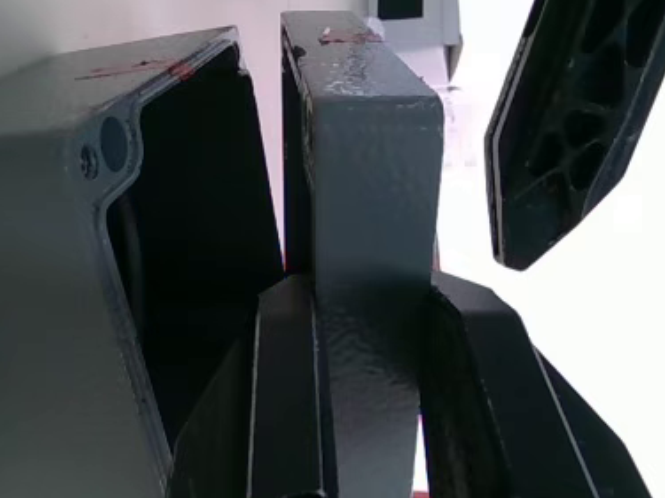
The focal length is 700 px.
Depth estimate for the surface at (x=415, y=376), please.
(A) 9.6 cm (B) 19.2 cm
A
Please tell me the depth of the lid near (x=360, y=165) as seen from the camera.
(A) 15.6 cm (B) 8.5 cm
B
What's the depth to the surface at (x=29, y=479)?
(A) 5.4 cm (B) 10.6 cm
B
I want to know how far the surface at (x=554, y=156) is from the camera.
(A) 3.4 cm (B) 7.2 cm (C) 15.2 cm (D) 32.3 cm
C
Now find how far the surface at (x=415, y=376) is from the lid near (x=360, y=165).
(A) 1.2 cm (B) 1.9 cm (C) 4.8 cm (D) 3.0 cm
D
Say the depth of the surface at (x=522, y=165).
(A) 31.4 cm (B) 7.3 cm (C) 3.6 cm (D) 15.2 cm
D
